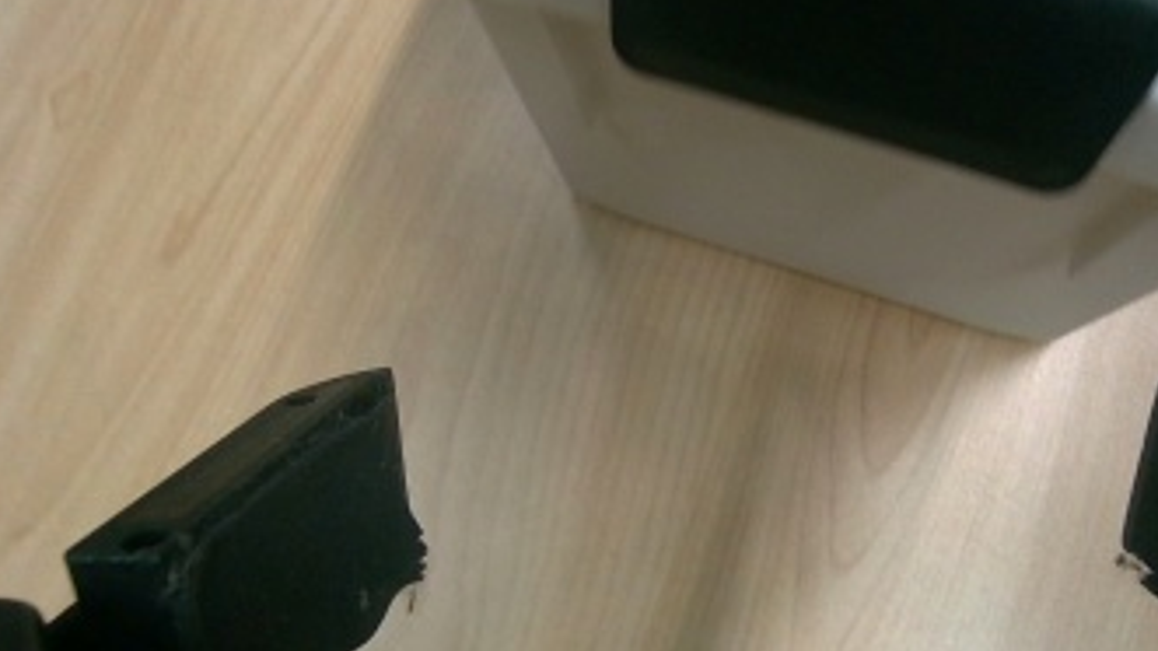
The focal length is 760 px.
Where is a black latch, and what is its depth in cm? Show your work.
Location: (907, 47)
Edge pixels: (648, 75), (1156, 75)
Size in pixels = 1156 − 648 = 508 px
Real size ≈ 6.3 cm
Distance = focal length × real size / size in pixels = 760 × 6.3 / 508 = 9.4 cm
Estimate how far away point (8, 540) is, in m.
0.223
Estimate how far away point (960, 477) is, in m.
0.212
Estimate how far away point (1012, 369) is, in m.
0.217
